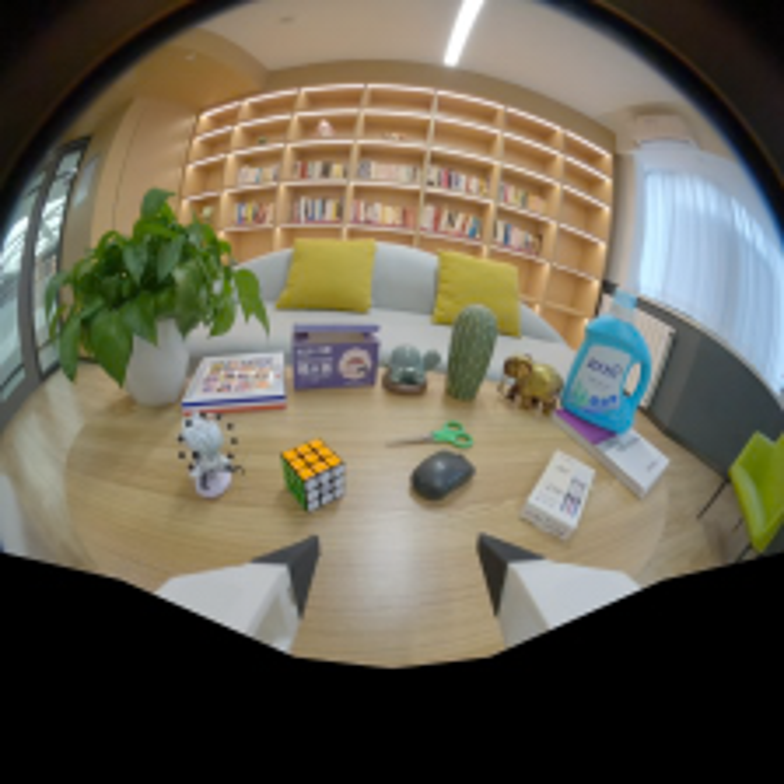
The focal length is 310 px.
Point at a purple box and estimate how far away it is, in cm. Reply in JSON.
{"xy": [323, 355], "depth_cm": 53.3}
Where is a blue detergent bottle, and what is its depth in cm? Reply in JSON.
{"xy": [610, 348], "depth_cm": 45.7}
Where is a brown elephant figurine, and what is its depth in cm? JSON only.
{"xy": [533, 386], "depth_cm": 55.2}
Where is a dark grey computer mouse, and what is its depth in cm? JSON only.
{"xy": [439, 474], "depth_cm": 35.7}
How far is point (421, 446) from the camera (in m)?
0.449
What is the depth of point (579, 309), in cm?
249.4
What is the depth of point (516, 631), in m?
0.070
